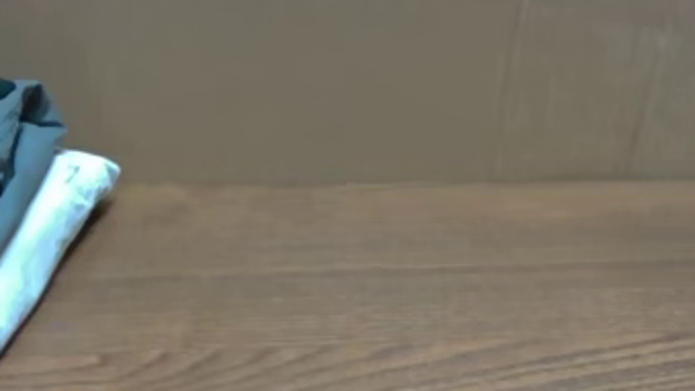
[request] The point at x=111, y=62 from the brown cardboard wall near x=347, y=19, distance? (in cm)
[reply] 19.8 cm
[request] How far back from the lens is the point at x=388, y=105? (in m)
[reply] 0.607 m
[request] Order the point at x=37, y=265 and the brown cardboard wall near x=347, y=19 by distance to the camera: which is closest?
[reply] the point at x=37, y=265
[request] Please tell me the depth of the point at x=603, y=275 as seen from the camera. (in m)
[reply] 0.494 m
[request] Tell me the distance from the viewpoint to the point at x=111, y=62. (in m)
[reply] 0.561 m
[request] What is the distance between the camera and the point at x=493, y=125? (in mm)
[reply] 627 mm
